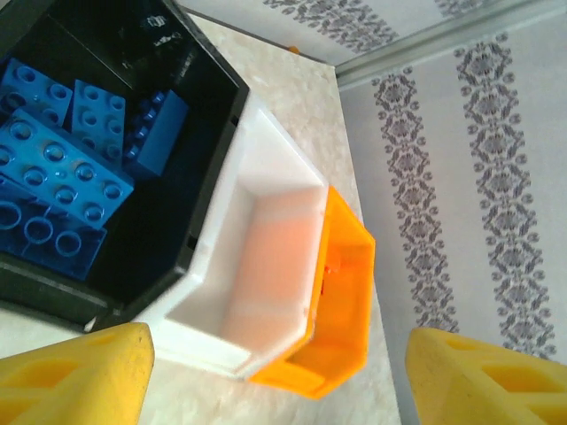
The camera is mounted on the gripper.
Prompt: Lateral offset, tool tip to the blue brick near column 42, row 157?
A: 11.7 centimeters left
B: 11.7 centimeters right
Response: A: 11.7 centimeters left

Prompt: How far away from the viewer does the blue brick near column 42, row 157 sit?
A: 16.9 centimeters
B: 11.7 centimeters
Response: A: 16.9 centimeters

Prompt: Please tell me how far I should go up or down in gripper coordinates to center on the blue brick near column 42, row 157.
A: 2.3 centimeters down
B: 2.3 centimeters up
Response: B: 2.3 centimeters up

